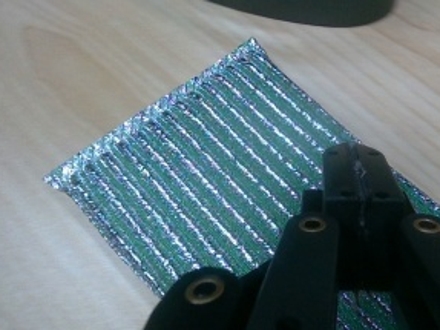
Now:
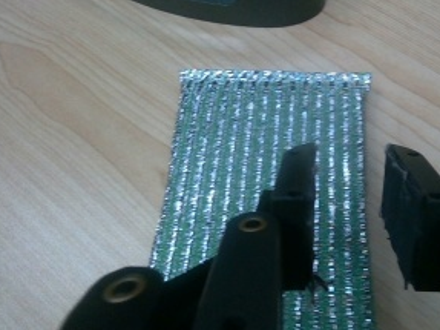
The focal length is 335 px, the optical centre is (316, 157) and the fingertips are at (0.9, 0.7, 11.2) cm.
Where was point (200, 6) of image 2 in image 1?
out of view
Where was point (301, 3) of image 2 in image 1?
[370, 3]
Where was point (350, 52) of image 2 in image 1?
[426, 60]
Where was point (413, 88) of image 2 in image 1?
out of view
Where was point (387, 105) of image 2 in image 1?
out of view
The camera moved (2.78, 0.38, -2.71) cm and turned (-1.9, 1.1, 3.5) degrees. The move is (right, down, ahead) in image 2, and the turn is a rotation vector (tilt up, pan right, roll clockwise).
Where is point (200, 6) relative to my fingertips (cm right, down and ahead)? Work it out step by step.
Match in image 1: out of view, so can't triangulate
Estimated depth ≈ 18.3 cm
Right of the camera = (x - centre x) × depth / focal length = (200 - 316) × 18.3 / 335 = -6.3 cm
Down from the camera = (y - centre y) × depth / focal length = (6 - 157) × 18.3 / 335 = -8.2 cm
Offset = (right, down, depth) - fingertips = (-6.3, -8.2, 18.3) - (0.9, 0.7, 11.2) = (-7.2, -8.9, 7.1) cm
Between the fingers? no
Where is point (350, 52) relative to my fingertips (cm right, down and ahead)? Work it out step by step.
Match in image 1: (426, 60)
Lens distortion: small
Without the rotation = (426, 60) rotated by (1.9, -1.1, -3.5) degrees = (414, 42)
Parallax in x = 414 - 350 = 64 px
Pixels from centre = 414 - 316 = 98 px
Depth = (focal length × move right - pixels from centre × move ahead) / parallax = (335 × 2.78 - 98 × (-2.71)) / 64 = (931.3 - (-265.58)) / 64 = 1196.88 / 64 = 18.7 cm
Right of the camera = (x - centre x) × depth / focal length = (350 - 316) × 18.7 / 335 = 1.9 cm
Down from the camera = (y - centre y) × depth / focal length = (52 - 157) × 18.7 / 335 = -5.9 cm
Offset = (right, down, depth) - fingertips = (1.9, -5.9, 18.7) - (0.9, 0.7, 11.2) = (1.0, -6.6, 7.5) cm
Between the fingers? no
